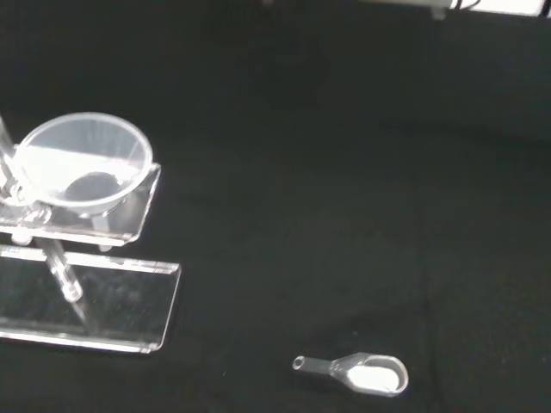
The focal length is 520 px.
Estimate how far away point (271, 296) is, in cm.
55.1
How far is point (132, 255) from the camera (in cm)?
57.3
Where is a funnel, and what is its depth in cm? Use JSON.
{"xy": [83, 163], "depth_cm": 40.4}
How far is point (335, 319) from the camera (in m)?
0.54
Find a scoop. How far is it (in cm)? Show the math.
Pixel: (357, 372)
Endpoints: (292, 364), (408, 378)
Span in pixels = √((408 - 292)² + (378 - 364)²) = 117 px
Actual span ≈ 10.9 cm
Depth = focal length · actual span / span in pixels = 520 · 10.9 / 117 = 48.4 cm
